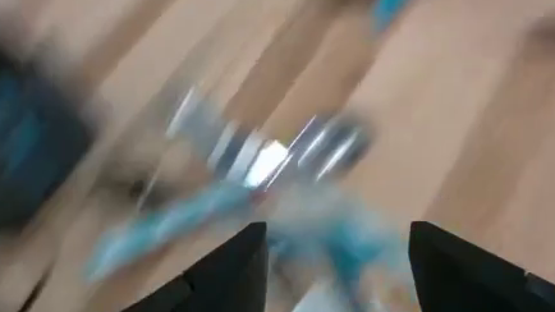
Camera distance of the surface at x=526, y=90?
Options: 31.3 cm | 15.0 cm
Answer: 31.3 cm
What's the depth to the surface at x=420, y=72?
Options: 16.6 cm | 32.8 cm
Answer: 32.8 cm
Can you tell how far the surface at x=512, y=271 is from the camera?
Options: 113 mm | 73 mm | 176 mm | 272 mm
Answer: 73 mm
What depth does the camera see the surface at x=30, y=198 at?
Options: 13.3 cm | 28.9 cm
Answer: 28.9 cm
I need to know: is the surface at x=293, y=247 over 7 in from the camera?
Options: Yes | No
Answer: Yes
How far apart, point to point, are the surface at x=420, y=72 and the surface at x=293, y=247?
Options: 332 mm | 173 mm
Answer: 173 mm
